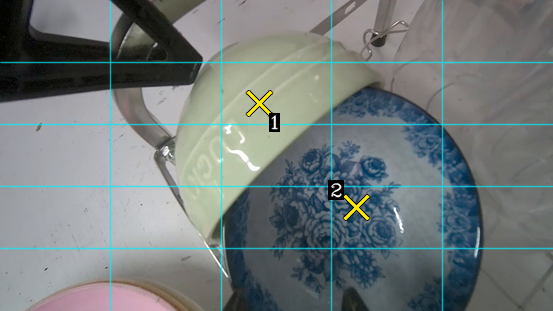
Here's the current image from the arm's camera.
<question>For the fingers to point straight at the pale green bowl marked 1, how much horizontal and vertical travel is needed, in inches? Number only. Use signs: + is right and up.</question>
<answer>-0.4, 2.5</answer>
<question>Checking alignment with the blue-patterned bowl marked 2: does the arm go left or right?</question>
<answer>right</answer>
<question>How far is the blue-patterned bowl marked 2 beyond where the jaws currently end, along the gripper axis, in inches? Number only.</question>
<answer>2.0</answer>
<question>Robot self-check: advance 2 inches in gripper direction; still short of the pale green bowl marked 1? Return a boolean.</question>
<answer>False</answer>
